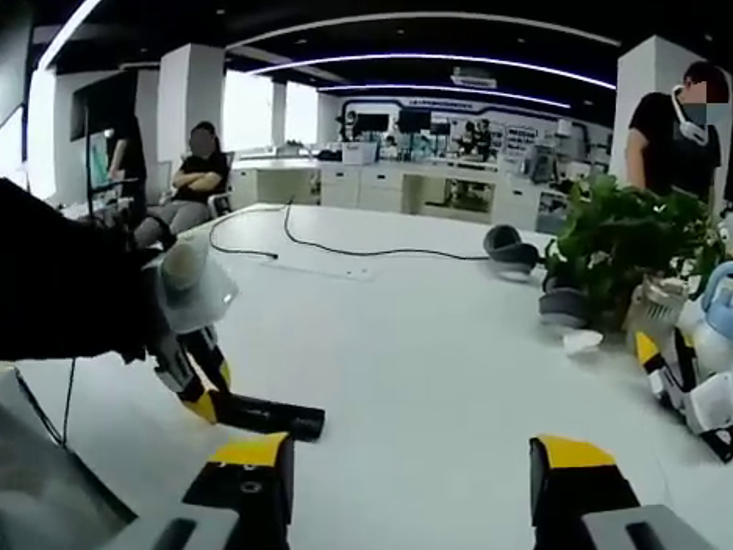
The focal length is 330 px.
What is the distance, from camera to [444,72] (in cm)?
424.0

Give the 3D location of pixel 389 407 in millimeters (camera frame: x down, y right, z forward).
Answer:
(148, 24, 349)

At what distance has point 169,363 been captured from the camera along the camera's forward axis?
0.268 meters

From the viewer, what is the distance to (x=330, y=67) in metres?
4.468

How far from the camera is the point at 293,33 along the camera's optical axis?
10.160ft

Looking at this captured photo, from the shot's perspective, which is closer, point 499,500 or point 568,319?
point 499,500

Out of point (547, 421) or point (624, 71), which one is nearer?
point (547, 421)

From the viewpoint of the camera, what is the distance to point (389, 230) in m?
0.991

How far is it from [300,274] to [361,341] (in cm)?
27.5

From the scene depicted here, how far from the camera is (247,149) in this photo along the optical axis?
4385 mm

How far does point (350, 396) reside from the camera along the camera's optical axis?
0.367 metres

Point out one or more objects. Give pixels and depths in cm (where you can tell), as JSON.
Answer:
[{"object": "potted plant", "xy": [616, 246], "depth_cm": 41.2}, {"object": "black cable", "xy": [350, 253]}, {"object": "dark sleeve", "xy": [10, 285]}]

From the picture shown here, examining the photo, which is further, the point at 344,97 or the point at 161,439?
the point at 344,97

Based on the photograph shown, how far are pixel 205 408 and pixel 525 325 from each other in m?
0.486

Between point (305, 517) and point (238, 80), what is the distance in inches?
196.90

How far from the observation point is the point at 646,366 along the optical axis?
0.313 meters

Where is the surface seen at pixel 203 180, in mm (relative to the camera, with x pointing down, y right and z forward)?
(-652, -1132, 2016)

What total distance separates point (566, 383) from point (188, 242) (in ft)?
1.506
